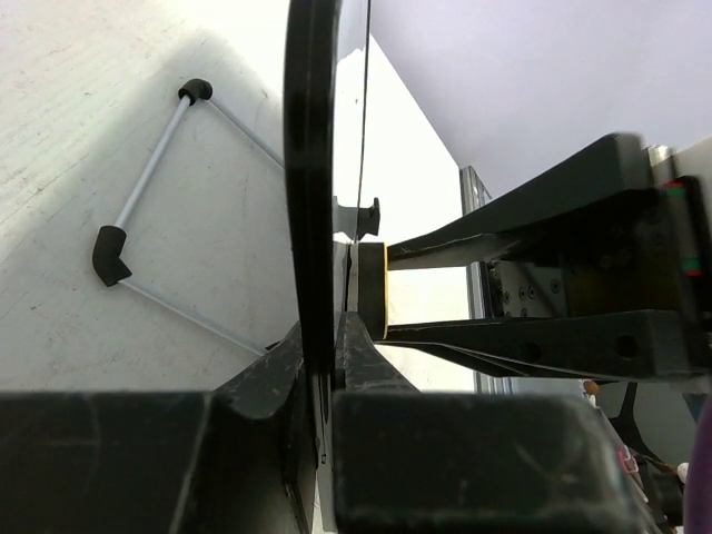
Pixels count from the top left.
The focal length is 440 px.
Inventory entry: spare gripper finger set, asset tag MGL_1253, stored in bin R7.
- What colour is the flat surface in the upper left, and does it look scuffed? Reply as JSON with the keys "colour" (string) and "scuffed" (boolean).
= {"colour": "white", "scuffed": true}
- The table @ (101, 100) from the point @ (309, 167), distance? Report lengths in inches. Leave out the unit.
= 8.1
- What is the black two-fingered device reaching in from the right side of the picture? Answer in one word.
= Gripper
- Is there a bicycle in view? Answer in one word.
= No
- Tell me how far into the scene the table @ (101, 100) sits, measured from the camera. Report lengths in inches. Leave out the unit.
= 8.3
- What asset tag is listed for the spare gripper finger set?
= The listed asset tag is MGL_1253.
